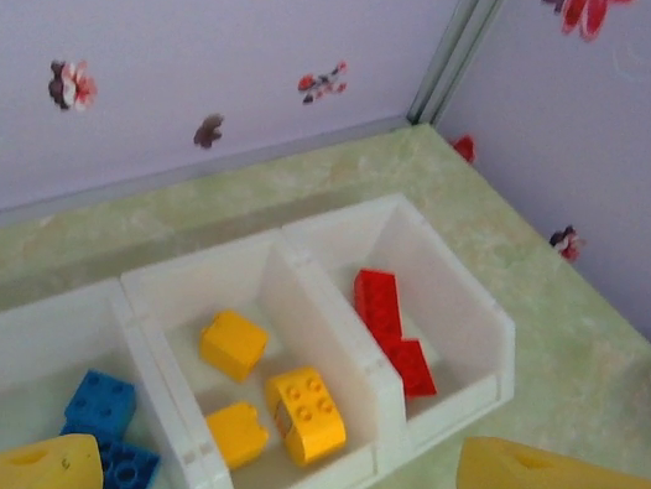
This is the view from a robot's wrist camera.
Query: My fingers vs the bins at pixel (199, 256): how far apart, left to right?
Result: left: 5.6 cm
Query: In the direction the fingers point, how far is the bins at pixel (199, 256) ahead of the jaws?
Result: 22.8 cm
